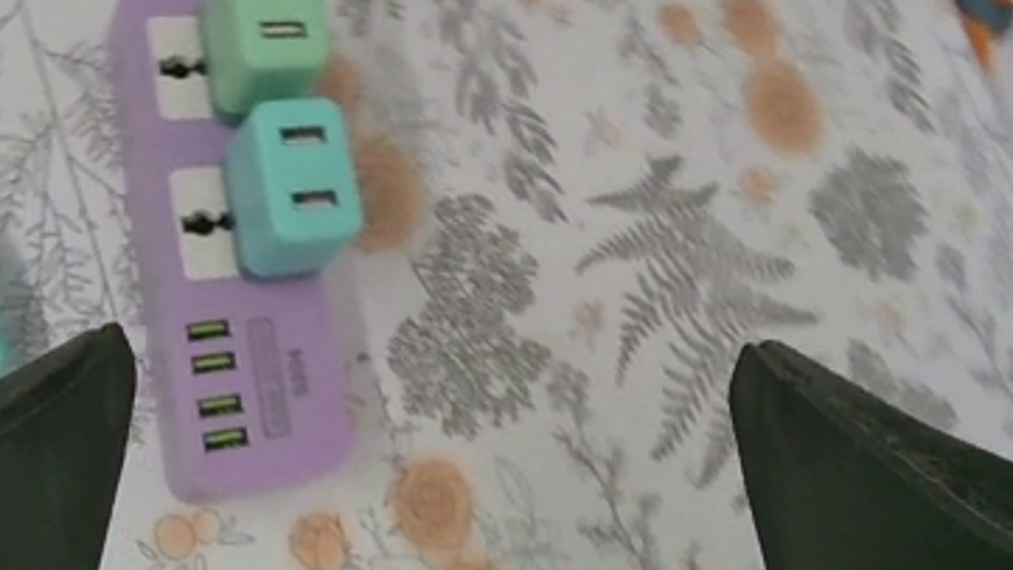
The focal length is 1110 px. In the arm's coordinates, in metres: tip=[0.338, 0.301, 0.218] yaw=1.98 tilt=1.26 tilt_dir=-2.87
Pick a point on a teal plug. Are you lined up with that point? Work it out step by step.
Teal plug: at (290, 181)
Where the gripper would land if it went straight down: (163, 506)
Offset right in the picture ≈ 0.013 m
Offset up in the picture ≈ 0.077 m
Picture right, in the arm's axes = (cos(yaw), sin(yaw)) = (cos(1.98), sin(1.98)) = (-0.398, 0.917)
Picture up, in the arm's axes = (-sin(yaw), cos(yaw)) = (-0.917, -0.398)
Move = offset right · picture right + offset up · picture up = 0.013 · (-0.398, 0.917) + 0.077 · (-0.917, -0.398) = (-0.076, -0.019) m
New position = tip + move = (0.338, 0.301) + (-0.076, -0.019) = (0.262, 0.282) m
Length of the move = √((-0.076)² + (-0.019)²) = 0.078 m
Lined up (within 0.02 m)? 0.078 ≥ 0.02, so no
